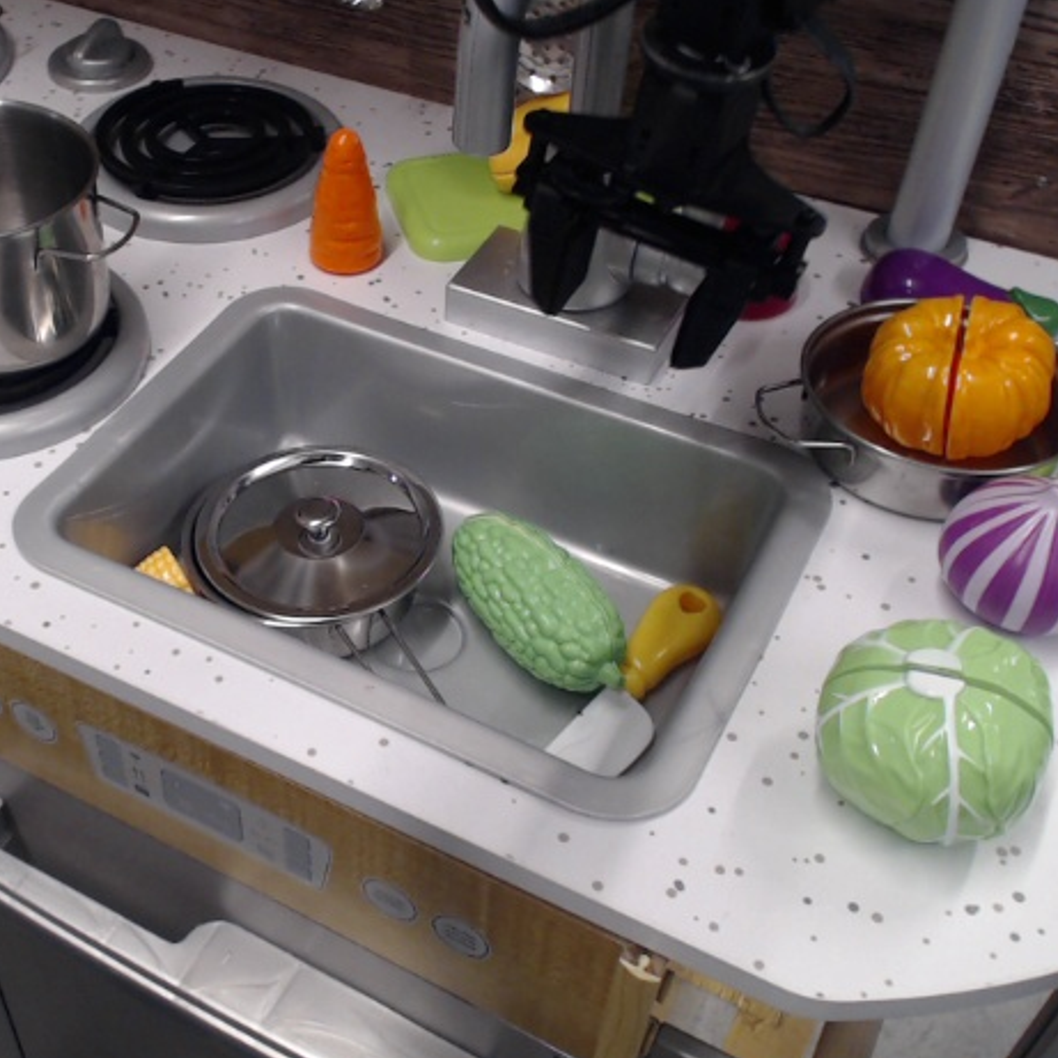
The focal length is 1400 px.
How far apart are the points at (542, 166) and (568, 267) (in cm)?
4.0
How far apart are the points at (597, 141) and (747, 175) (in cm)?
4.9
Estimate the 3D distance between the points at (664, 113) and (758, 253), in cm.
5.6
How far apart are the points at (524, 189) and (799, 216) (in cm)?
9.4
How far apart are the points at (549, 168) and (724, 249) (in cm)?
6.4
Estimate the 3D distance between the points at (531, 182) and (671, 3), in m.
0.087
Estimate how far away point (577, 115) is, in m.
0.462
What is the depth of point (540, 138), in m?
0.465
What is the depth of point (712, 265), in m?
0.449
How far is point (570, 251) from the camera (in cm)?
48.9
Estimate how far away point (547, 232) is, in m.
0.475
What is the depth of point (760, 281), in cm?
45.5
